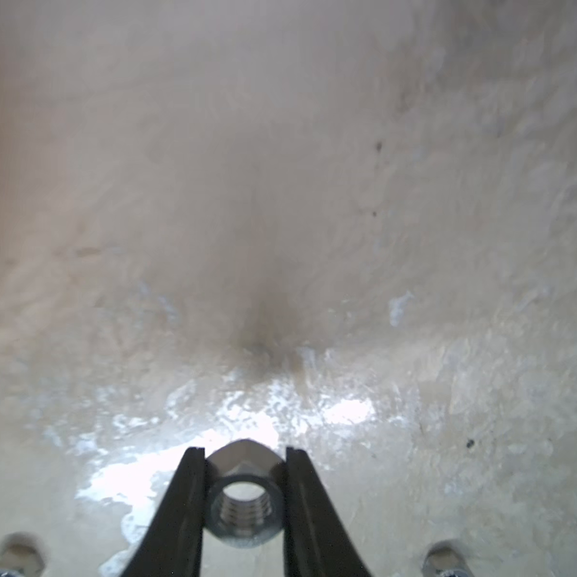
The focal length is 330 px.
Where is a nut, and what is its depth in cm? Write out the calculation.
Pixel: (243, 515)
Edges: (208, 492), (283, 494)
Size in the image = √((283 − 208)² + (494 − 492)²) = 75 px
Real size ≈ 1.8 cm
Depth = focal length × real size ÷ size in the image = 330 × 1.8 ÷ 75 = 7.9 cm
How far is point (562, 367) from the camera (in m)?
0.125
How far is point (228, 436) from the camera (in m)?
0.134
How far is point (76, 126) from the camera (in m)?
0.116
